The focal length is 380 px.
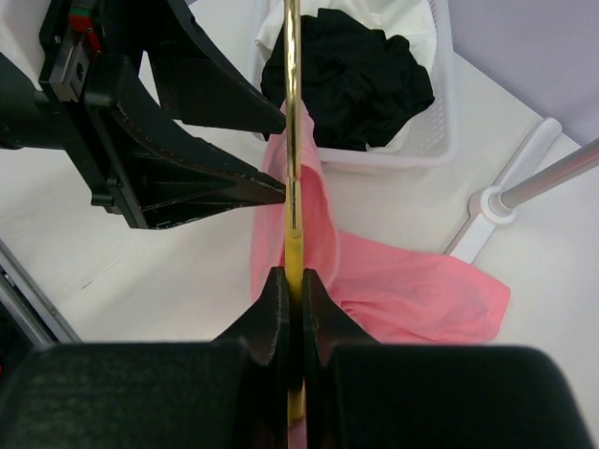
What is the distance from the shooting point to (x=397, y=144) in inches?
20.96

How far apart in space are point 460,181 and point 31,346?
0.593 metres

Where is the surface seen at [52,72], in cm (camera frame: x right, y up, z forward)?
(-8.2, 5.1, 12.4)

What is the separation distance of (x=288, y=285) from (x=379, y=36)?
431mm

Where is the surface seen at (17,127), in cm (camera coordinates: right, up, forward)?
(-11.6, 4.0, 15.4)

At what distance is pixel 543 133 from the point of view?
1.829ft

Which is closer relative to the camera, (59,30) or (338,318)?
(338,318)

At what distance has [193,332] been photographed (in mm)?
450

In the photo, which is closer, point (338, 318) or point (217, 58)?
point (338, 318)

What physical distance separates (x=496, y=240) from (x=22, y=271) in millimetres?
623

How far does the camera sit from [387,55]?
45.4 centimetres

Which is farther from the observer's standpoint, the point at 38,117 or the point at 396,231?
the point at 396,231

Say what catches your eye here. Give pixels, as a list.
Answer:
- hanger (293,108)

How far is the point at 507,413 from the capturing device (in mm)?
30

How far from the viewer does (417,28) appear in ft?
1.682

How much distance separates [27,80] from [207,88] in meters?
0.085

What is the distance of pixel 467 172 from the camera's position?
21.69 inches

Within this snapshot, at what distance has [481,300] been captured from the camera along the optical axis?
46.7 cm
